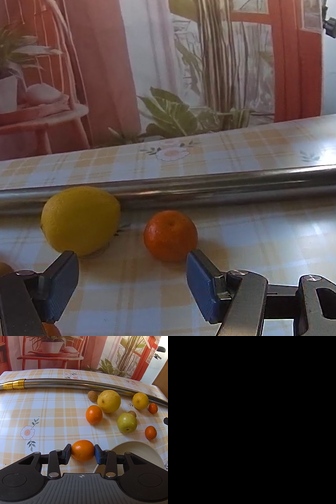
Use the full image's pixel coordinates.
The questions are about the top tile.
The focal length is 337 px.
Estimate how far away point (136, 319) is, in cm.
20.6
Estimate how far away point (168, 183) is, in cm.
28.6
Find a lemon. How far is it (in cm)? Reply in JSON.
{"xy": [79, 221], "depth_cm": 24.1}
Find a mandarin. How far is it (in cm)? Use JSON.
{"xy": [170, 234], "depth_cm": 23.2}
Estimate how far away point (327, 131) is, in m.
0.379
